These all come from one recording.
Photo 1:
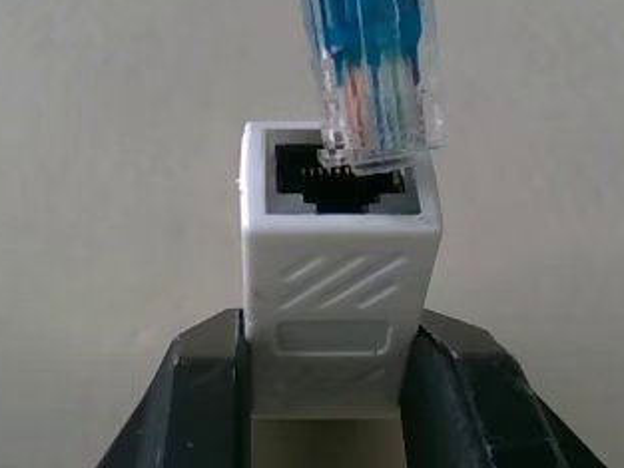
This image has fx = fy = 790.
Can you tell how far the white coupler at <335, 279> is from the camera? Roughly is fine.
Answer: 8 centimetres.
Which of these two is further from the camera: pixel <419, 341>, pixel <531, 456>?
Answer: Pixel <419, 341>.
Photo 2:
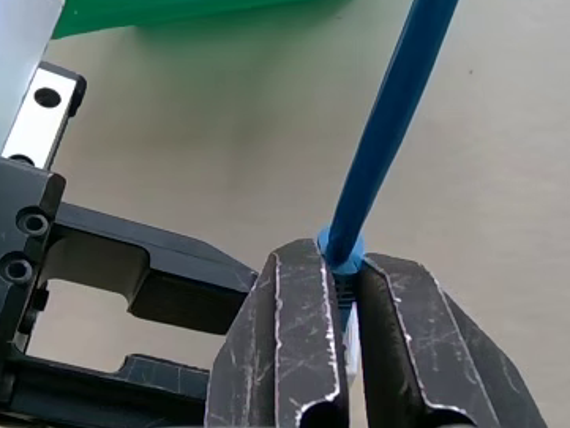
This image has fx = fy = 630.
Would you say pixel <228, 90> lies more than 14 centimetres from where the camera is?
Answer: Yep.
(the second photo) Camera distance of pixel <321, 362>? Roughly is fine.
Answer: 7 centimetres.
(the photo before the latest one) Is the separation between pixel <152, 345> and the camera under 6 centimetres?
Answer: Nope.
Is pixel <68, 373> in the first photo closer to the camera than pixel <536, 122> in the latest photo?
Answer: Yep.
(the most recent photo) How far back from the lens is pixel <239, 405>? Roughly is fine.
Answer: 6 centimetres.
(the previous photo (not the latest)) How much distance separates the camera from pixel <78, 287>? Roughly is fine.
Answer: 11 centimetres.
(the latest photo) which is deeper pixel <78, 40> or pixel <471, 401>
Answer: Pixel <78, 40>.
